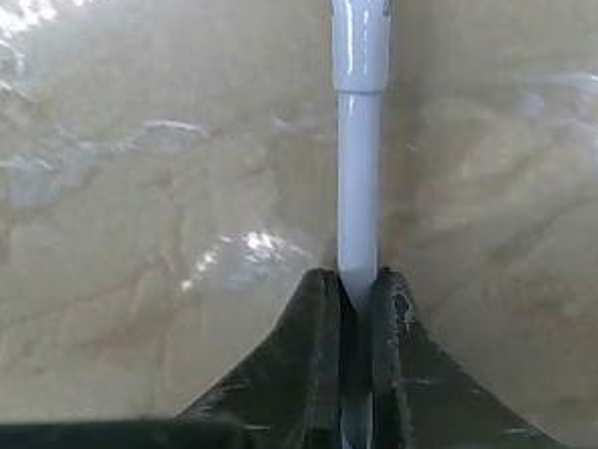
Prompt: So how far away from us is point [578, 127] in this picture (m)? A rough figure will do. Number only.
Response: 0.13

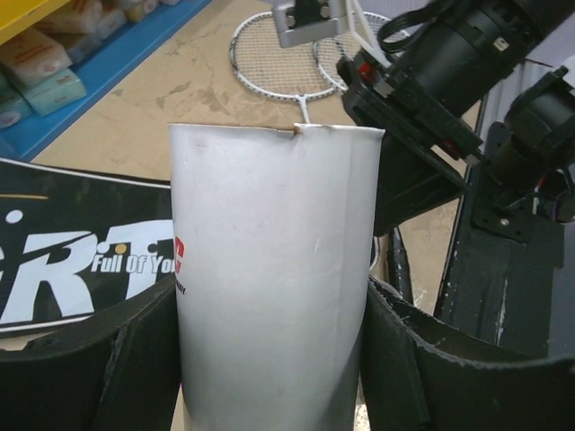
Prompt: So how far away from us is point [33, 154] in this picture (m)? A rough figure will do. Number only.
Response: 0.46

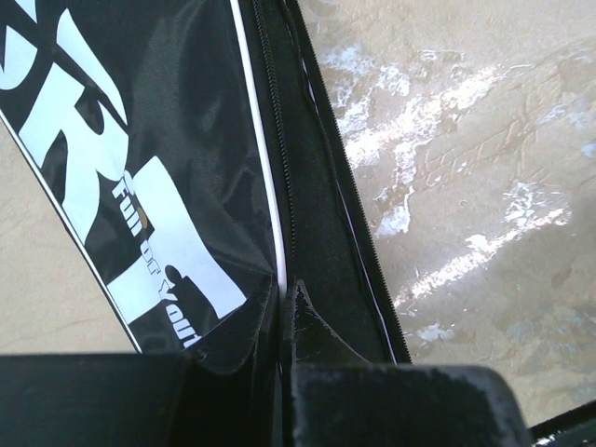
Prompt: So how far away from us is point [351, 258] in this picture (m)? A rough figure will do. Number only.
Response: 0.22

